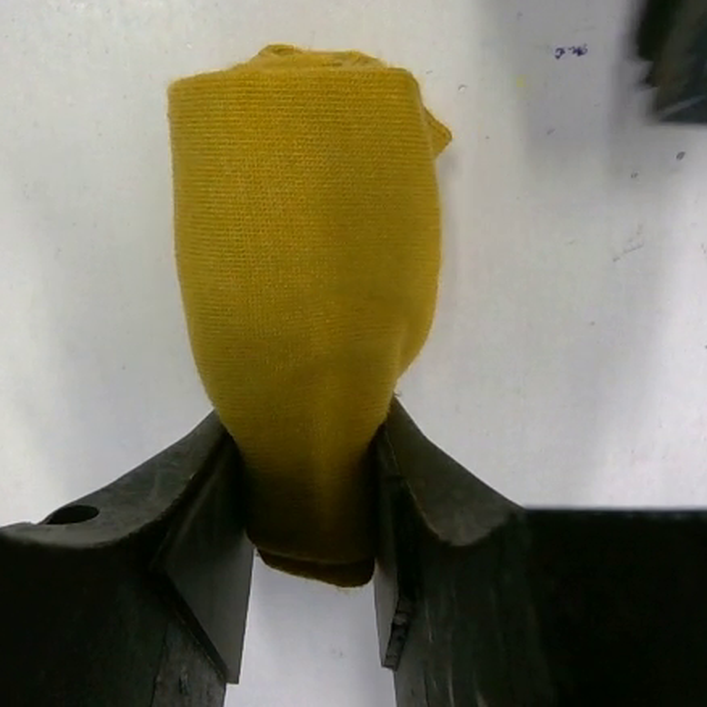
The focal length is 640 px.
Input: What's the minimum gripper opening that fits around the mustard-yellow fabric sock?
A: 1 cm B: 2 cm C: 4 cm D: 3 cm
Output: C
Input: Need to know how long the mustard-yellow fabric sock is before moving on.
A: 9 cm B: 14 cm
Output: A
